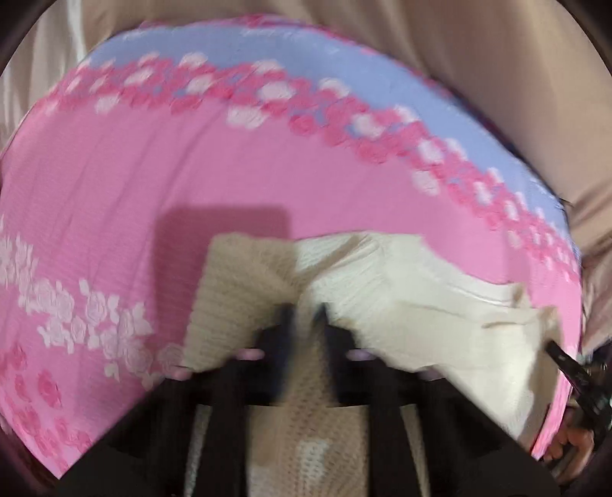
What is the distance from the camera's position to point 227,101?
18.5cm

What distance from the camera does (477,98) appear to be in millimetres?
299

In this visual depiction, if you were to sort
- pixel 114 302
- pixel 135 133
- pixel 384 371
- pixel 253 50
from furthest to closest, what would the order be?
pixel 253 50 → pixel 135 133 → pixel 114 302 → pixel 384 371

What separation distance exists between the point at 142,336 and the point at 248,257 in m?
0.087

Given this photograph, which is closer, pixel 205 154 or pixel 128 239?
pixel 128 239

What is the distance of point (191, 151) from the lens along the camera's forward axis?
0.524 ft

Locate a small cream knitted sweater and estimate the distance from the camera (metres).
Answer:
(413, 306), 0.160 metres

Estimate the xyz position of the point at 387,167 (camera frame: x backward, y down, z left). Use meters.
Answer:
(-0.204, -0.077, -0.077)

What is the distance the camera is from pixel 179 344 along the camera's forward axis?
119 mm

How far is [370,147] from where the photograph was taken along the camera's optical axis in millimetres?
207

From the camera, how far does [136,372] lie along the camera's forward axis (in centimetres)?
10.4

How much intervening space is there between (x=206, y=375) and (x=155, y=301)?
0.078m

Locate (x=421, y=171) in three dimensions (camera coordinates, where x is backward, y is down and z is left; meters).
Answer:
(-0.218, -0.082, -0.122)

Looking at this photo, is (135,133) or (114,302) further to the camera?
(135,133)

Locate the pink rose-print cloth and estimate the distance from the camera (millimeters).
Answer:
(191, 184), 152 millimeters

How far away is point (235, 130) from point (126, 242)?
0.410 feet

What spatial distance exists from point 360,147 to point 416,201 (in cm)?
7.4

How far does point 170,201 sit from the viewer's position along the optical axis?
0.144 meters

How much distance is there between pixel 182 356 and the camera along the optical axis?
0.116 m
